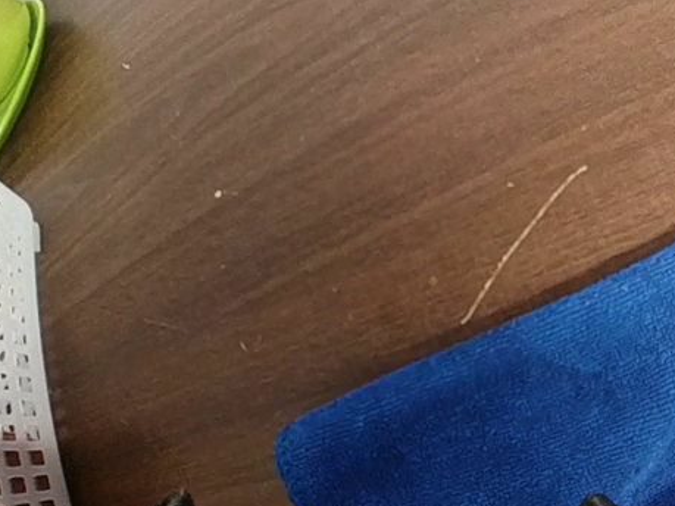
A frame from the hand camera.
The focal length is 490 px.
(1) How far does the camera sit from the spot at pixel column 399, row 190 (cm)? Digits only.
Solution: 14.5
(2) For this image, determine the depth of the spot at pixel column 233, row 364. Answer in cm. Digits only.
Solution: 15.9
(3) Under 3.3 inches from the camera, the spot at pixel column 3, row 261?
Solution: no
